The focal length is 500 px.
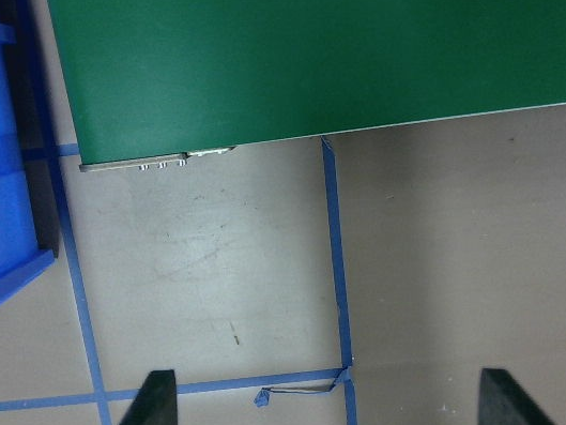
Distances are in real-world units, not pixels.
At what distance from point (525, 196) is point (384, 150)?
13.5cm

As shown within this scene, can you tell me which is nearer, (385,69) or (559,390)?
(385,69)

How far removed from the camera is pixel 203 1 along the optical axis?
341 millimetres

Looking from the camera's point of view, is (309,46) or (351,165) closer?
(309,46)

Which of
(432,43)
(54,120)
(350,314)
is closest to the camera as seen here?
(432,43)

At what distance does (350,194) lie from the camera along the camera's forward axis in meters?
0.441

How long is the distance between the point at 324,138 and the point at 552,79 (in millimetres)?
179

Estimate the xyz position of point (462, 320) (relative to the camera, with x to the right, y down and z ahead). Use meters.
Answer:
(0.169, 0.102, 0.467)

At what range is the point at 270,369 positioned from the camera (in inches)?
18.89

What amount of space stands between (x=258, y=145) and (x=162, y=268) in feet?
0.472

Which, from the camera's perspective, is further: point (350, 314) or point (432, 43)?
point (350, 314)

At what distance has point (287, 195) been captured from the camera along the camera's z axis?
1.449 feet

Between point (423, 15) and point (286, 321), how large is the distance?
0.288 m

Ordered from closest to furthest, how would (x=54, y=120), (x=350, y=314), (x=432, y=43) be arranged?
1. (x=432, y=43)
2. (x=54, y=120)
3. (x=350, y=314)

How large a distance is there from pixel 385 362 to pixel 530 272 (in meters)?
0.159

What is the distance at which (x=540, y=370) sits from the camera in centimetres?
47.7

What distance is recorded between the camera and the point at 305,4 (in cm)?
34.0

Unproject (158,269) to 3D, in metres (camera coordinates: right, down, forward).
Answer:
(-0.114, 0.052, 0.459)

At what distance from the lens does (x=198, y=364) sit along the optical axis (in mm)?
479

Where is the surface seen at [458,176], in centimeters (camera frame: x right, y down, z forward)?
(15.6, -3.2, 43.6)

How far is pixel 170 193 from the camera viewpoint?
1.451 feet

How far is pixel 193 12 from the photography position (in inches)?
13.49

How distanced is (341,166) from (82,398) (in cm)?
33.4
